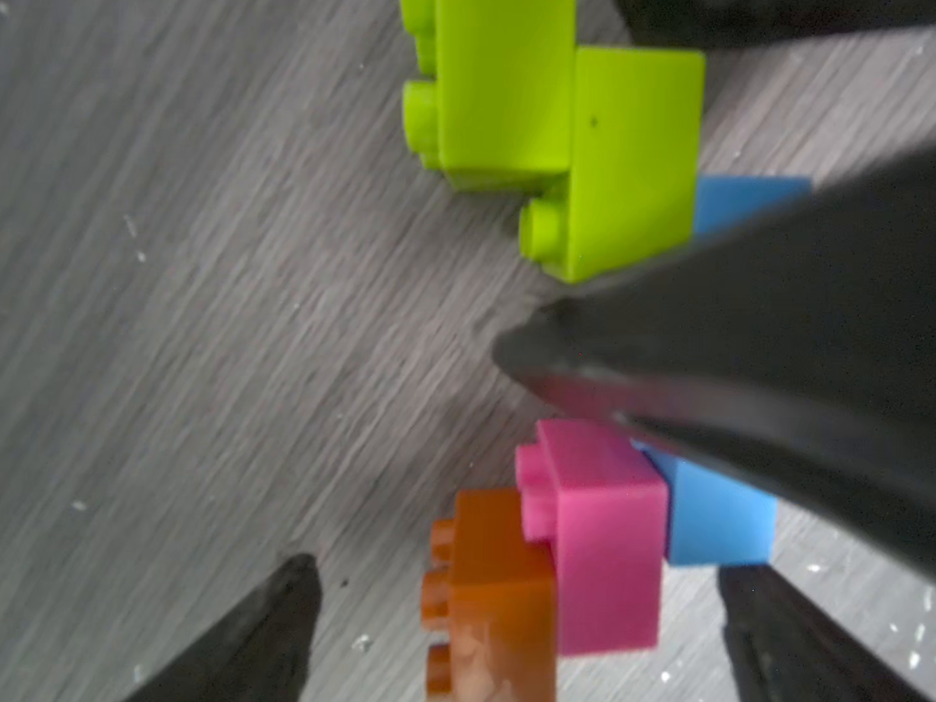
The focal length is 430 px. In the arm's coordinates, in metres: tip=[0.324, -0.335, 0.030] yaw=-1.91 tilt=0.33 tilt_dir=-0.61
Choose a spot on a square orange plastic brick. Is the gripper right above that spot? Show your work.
Square orange plastic brick: at (499, 604)
Where the gripper would land: (511, 582)
Error right in the picture ≈ -0.003 m
Error up in the picture ≈ 0.013 m (as if seen from straight overhead; perspective puts the point's pixel below the landing spot)
Picture right, in the arm's axes = (cos(yaw), sin(yaw)) = (cos(-1.91), sin(-1.91)) = (-0.333, -0.943)
Picture up, in the arm's axes = (-sin(yaw), cos(yaw)) = (0.943, -0.333)
Move = error right × picture right + error up × picture up = -0.003 × (-0.333, -0.943) + 0.013 × (0.943, -0.333) = (0.013, -0.002) m
Goal = tip + move = (0.324, -0.335) + (0.013, -0.002) = (0.337, -0.337) m
Length of the move = √(0.013² + (-0.002)²) = 0.013 m
Lined up (within 0.02 m)? 0.013 < 0.02, so yes
